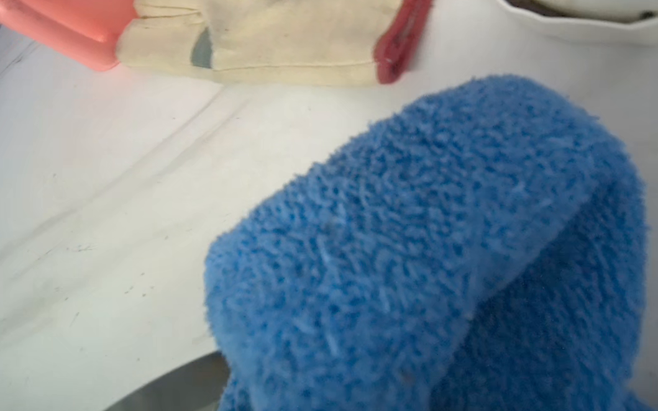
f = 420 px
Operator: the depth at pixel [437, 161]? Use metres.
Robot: Around 0.070 m.
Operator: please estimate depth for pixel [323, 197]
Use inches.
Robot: Around 2.8 in.
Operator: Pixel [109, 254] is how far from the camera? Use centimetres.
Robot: Around 28.7 cm.
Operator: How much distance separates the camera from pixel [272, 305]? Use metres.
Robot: Around 0.068 m.
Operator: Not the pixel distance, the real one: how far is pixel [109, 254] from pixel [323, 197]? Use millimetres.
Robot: Around 263 mm.
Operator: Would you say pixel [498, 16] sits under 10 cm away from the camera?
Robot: No.
